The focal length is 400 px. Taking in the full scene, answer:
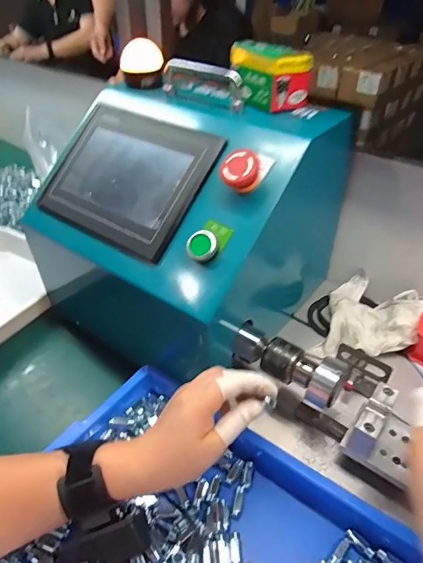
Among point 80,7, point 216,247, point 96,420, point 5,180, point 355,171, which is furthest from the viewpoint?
point 80,7

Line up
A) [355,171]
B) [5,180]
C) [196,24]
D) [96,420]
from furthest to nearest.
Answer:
[196,24]
[5,180]
[355,171]
[96,420]

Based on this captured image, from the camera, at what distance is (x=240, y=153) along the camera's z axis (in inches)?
14.68

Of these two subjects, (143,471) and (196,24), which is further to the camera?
(196,24)

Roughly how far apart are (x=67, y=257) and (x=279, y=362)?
37.2cm

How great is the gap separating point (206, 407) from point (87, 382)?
242 millimetres

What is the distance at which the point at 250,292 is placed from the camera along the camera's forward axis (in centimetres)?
57.0

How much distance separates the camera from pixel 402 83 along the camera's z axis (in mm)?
2047

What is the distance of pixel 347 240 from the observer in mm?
565

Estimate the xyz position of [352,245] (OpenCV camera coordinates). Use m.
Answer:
(0.202, -0.052, 0.567)

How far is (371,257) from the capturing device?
0.576 m

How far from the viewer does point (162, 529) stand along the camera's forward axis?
1.197ft

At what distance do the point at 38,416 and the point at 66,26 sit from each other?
2125mm

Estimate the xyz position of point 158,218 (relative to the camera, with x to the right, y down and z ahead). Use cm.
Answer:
(-5.3, -6.4, 41.0)

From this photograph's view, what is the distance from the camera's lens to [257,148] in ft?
1.319

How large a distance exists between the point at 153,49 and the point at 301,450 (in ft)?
1.682

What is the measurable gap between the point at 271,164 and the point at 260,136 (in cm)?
4.3

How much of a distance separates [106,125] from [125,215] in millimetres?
133

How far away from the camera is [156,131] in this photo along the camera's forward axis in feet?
1.495

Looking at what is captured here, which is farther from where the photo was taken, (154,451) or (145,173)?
(145,173)

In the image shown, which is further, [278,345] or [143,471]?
[278,345]

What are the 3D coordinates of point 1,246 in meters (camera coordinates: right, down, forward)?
(-0.379, -0.062, 0.734)

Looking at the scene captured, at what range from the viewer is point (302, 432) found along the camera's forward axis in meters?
0.425
